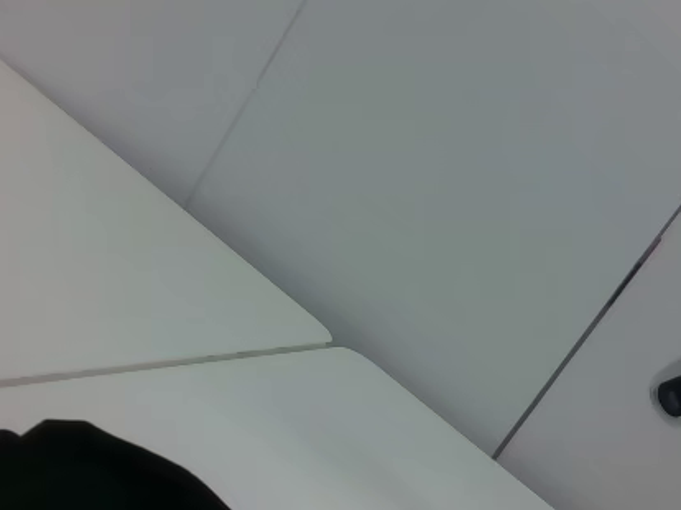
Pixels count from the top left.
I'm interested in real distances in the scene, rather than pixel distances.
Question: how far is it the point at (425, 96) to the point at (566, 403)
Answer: 0.292 m

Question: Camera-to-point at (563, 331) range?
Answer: 0.851 m

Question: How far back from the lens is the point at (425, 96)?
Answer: 0.892 m

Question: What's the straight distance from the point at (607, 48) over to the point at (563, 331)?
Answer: 0.234 m

